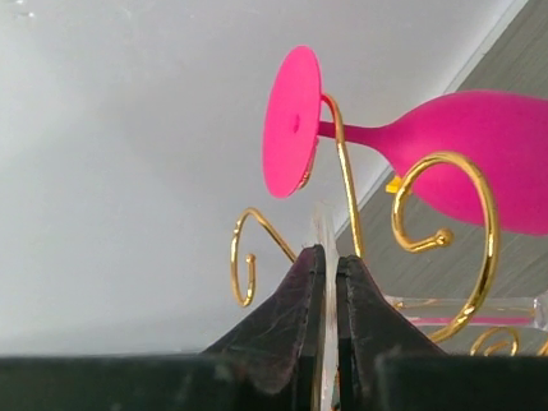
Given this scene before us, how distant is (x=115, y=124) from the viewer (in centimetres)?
63.7

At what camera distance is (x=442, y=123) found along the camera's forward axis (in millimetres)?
281

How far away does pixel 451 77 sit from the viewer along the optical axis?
658 mm

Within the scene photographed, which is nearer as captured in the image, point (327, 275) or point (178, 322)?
point (327, 275)

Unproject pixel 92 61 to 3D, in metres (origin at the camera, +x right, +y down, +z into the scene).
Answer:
(-0.176, -0.142, 0.565)

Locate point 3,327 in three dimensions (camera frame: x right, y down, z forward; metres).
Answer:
(-0.427, 0.194, 0.941)

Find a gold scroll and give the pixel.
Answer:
(488, 225)

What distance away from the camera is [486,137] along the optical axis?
0.907 ft

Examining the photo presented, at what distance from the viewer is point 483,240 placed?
23.36 inches

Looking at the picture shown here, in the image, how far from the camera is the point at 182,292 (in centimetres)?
97.1

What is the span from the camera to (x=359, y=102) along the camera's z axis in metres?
0.68

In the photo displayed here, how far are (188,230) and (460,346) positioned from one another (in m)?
0.42

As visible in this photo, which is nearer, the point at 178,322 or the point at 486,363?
the point at 486,363

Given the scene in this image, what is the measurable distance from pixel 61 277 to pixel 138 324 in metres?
0.21

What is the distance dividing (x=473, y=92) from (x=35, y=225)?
2.048ft

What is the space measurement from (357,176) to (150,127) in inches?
11.93

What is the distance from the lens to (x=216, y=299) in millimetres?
1014

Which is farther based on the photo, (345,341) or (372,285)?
(372,285)
